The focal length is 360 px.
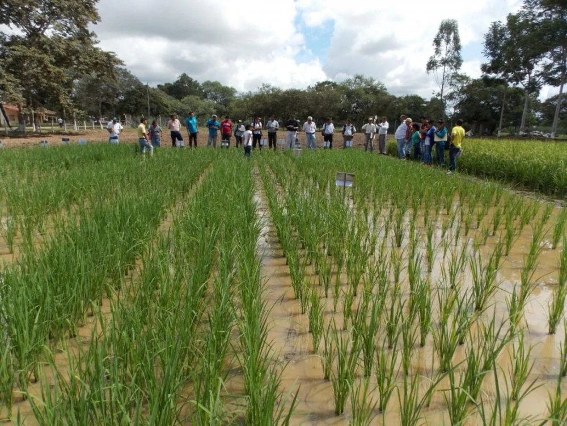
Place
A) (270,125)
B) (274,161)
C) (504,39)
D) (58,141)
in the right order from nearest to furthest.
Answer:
(274,161) → (270,125) → (58,141) → (504,39)

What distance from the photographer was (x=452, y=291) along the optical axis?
6.19ft

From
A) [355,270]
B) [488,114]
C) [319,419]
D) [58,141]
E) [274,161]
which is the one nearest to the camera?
[319,419]

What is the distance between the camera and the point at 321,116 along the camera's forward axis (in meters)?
35.9

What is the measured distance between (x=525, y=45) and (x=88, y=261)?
1044 inches

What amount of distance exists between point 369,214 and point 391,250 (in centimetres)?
143

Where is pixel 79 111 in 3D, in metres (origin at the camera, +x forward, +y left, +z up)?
(20.59, 11.79, 5.87)

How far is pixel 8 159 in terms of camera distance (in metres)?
7.10

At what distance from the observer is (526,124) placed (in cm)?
4422

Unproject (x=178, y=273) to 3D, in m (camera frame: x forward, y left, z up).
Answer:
(1.86, 0.55, -0.31)

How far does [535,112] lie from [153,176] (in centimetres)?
5252

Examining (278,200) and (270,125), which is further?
(270,125)

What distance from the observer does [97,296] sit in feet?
6.54

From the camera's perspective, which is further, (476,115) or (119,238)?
(476,115)

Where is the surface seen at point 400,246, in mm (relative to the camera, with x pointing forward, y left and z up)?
(3219, -1050, -304)

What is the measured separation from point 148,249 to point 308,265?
1197 mm

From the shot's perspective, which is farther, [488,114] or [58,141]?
[488,114]

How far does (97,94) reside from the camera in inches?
1315

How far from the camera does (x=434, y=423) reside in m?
1.31

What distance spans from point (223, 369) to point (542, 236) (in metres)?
2.95

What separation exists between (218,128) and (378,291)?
34.0 ft

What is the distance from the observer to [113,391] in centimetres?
107

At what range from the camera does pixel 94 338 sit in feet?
5.62
